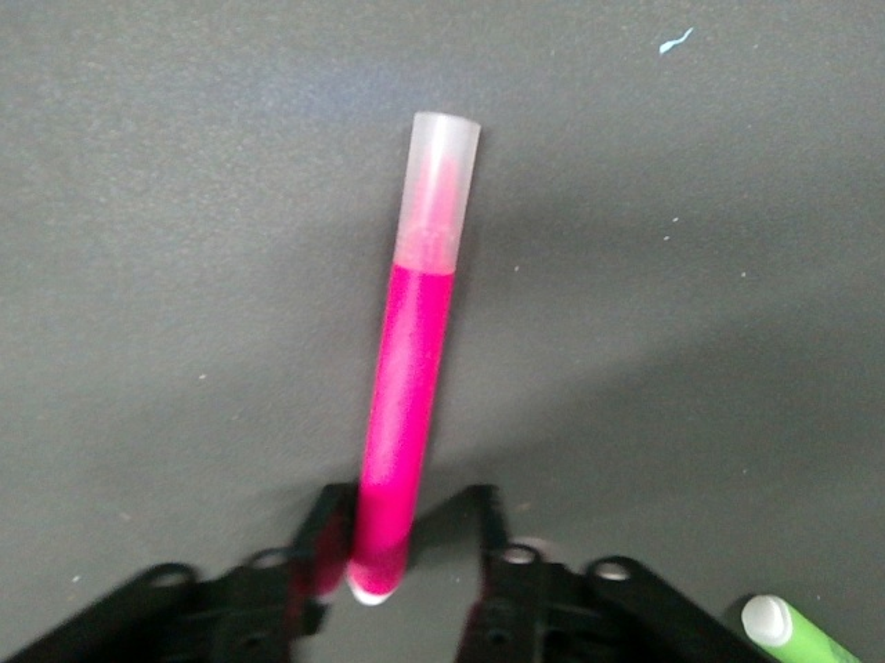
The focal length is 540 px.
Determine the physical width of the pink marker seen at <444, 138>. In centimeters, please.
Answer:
Somewhere near 1.6 cm.
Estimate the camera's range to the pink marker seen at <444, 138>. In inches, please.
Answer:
Depth: 4.9 in.
